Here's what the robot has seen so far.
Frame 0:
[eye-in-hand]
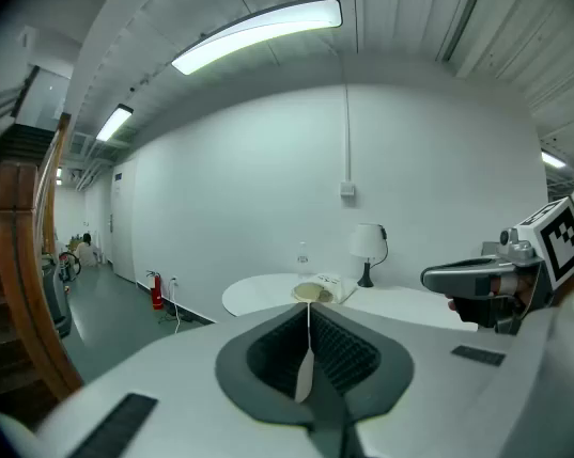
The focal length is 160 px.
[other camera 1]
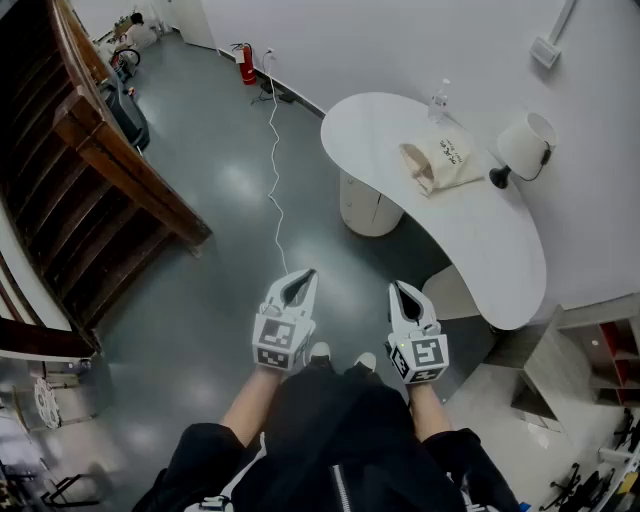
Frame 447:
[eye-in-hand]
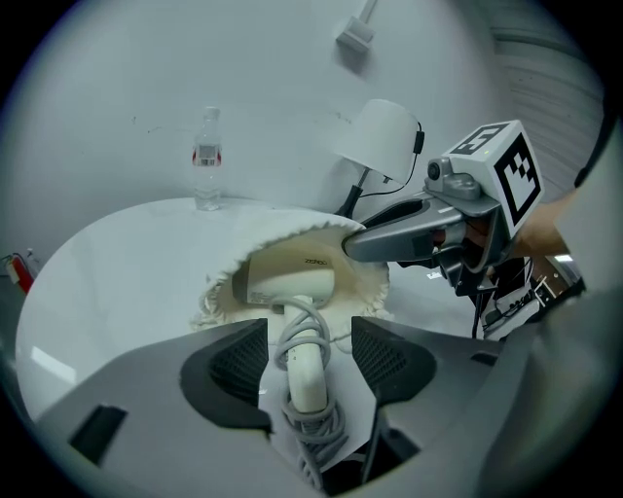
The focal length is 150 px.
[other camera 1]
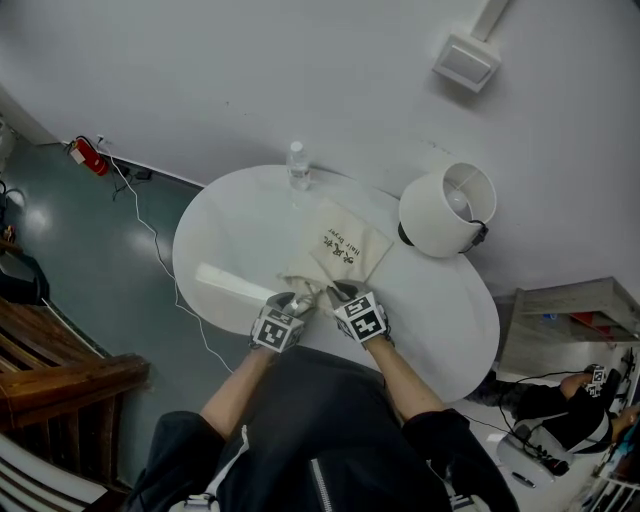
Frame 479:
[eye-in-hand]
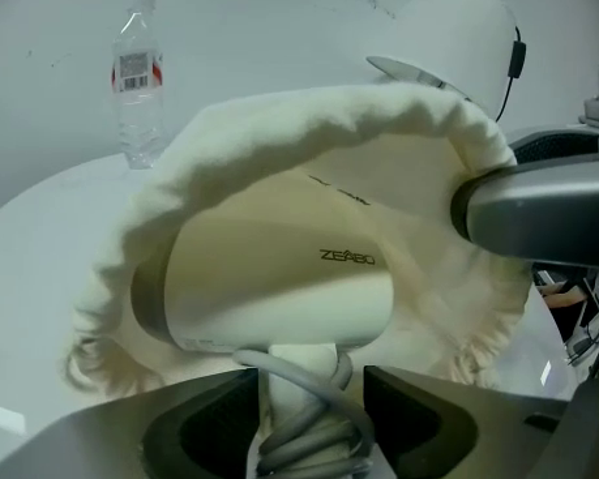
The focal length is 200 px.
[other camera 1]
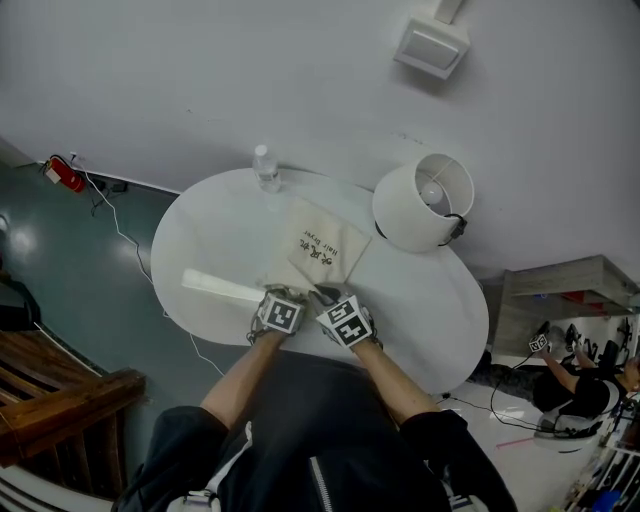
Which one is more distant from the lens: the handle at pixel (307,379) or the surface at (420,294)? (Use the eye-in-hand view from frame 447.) the surface at (420,294)
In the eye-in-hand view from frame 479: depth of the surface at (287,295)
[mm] 72 mm
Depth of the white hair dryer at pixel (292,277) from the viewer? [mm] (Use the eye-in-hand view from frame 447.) 158 mm
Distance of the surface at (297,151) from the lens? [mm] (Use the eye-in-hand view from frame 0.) 1075 mm
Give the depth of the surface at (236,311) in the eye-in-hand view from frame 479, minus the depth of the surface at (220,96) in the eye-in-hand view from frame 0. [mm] -1263 mm
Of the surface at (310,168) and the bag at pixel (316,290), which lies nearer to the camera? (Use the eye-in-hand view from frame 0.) the bag at pixel (316,290)
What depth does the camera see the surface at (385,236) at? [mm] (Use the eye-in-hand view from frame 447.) 113 mm
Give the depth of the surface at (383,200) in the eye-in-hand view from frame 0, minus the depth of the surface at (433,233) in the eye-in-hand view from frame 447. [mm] 795 mm
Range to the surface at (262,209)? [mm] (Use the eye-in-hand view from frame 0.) 1189 mm
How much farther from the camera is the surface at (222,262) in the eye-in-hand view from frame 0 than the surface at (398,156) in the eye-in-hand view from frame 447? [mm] 1069 mm
